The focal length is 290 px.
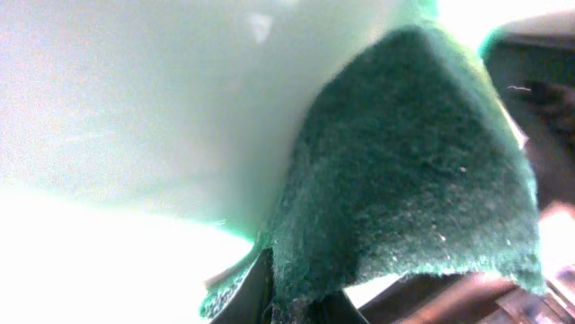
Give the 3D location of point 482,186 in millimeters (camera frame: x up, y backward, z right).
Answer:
(-7, -86, 58)

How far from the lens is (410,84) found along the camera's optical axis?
0.09 m

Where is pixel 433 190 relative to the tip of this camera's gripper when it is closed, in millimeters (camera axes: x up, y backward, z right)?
(26, 11, 43)

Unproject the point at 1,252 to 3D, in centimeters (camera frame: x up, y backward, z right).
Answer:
(-2.2, -7.0, -6.9)

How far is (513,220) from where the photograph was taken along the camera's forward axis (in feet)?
0.28

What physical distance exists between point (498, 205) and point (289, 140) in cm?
6.6

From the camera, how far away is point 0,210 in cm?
6.5

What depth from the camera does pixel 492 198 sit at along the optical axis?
86 mm

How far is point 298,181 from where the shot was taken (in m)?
0.10

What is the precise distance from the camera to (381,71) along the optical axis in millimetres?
92

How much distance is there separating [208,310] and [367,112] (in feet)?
0.32

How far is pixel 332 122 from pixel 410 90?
0.03 m

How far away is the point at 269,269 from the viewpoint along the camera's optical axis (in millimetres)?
78

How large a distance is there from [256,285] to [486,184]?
72 mm

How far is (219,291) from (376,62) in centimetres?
10.0

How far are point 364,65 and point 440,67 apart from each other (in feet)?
0.08

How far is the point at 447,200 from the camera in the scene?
84mm

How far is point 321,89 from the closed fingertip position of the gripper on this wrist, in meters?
0.06

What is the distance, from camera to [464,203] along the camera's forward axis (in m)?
0.09

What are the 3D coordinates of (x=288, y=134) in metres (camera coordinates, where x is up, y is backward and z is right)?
(0.009, -0.099, 0.000)
